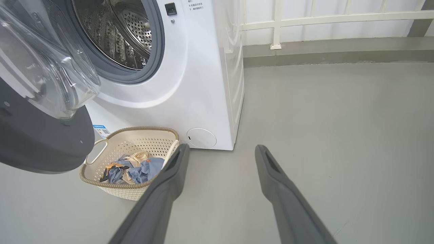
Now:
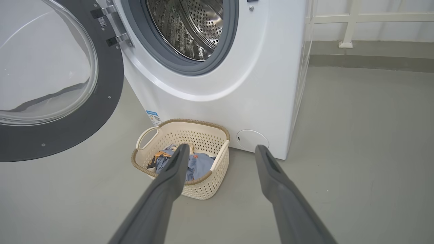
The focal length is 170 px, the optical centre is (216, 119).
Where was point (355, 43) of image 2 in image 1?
[283, 45]
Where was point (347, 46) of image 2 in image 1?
[277, 47]
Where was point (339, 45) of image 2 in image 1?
[271, 47]
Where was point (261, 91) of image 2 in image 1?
[196, 91]
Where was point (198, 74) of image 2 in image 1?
[139, 82]
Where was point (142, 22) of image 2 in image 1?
[75, 37]
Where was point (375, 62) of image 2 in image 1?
[300, 59]
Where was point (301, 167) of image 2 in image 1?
[246, 154]
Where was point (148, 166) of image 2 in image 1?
[100, 179]
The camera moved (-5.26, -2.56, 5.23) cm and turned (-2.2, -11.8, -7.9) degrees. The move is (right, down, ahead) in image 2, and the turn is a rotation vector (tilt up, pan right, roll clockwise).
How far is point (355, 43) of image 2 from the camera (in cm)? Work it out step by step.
Match in image 1: (283, 45)
Lens distortion: too large to triangulate
Depth by eye ≈ 96.0 cm
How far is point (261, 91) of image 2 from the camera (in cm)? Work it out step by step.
Match in image 1: (196, 91)
Lens distortion: small
Corrected for the turn = (196, 91) rotated by (2.2, 11.8, 7.9) degrees = (236, 84)
Shift in x = 236 - 261 = -25 px
Pixels from centre = 236 - 216 = 20 px
Depth = (focal length × move right - pixels from centre × move ahead) / shift = (170 × (-5.26) - 20 × 5.23) / (-25) = (-894.2 - 104.6) / (-25) = -998.8 / (-25) = 40.0 cm
